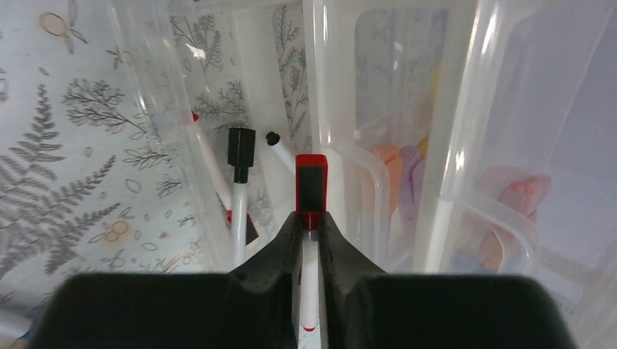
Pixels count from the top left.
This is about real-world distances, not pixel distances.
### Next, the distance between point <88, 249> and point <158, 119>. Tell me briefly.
Just about 83 mm.

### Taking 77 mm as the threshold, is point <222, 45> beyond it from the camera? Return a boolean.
true

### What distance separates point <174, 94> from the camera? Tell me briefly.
I'd estimate 173 mm.

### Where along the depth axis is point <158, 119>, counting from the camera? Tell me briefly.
It's 172 mm away.

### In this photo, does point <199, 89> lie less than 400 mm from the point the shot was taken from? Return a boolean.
true

